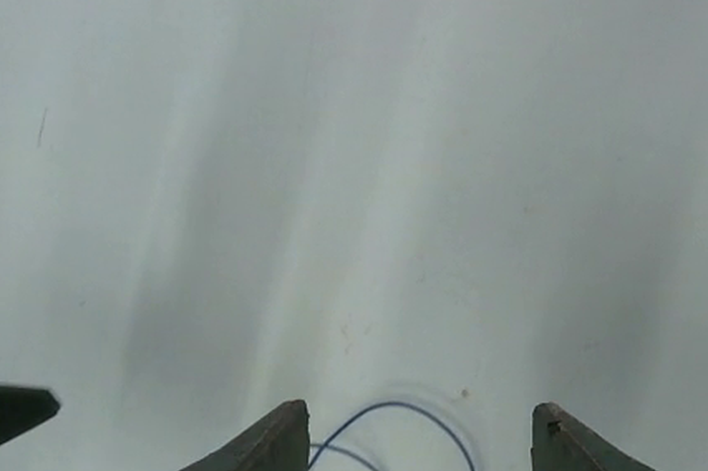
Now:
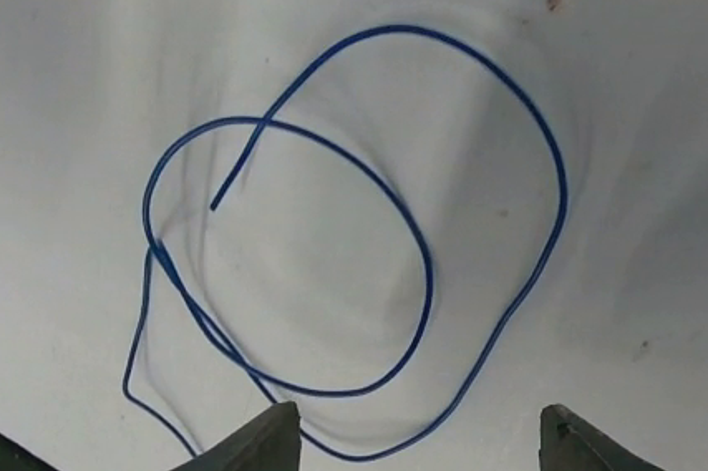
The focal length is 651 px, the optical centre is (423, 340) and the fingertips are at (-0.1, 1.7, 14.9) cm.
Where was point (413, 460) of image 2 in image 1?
out of view
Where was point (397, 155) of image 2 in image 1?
[393, 464]
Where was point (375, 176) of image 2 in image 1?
out of view
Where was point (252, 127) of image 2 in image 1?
[316, 449]
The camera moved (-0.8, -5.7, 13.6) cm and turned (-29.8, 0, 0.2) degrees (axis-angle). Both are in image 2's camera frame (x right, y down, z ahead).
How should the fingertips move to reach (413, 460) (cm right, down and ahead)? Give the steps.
Same point in image 1: out of view, so can't triangulate
Depth by eye ≈ 20.5 cm
Right of the camera = (x − centre x) × depth / focal length = (413 − 423) × 20.5 / 651 = -0.3 cm
Down from the camera = (y − centre y) × depth / focal length = (460 − 340) × 20.5 / 651 = 3.8 cm
From the fingertips = (right, down, depth) − fingertips = (-0.3, 3.8, 20.5) − (-0.1, 1.7, 14.9) = (-0.2, 2.1, 5.6) cm
Between the fingers? no
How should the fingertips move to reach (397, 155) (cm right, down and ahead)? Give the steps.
Same point in image 1: (393, 464)
Lens distortion: small
With the camera's turn undone = (393, 464) rotated by (29.8, 0, -0.2) degrees = (392, 116)
Shift in y = 116 − 155 = -39 px
Pixels from centre = 116 − 340 = -224 px
Depth = (focal length × move down − pixels from centre × move ahead) / shift = (651 × (-5.7) − (-224) × 13.6) / (-39) = (-3710.7 − (-3046.4)) / (-39) = -664.3 / (-39) = 17.0 cm
Right of the camera = (x − centre x) × depth / focal length = (397 − 423) × 17.0 / 651 = -0.7 cm
Down from the camera = (y − centre y) × depth / focal length = (155 − 340) × 17.0 / 651 = -4.8 cm
From the fingertips = (right, down, depth) − fingertips = (-0.7, -4.8, 17.0) − (-0.1, 1.7, 14.9) = (-0.6, -6.5, 2.1) cm
Between the fingers? no
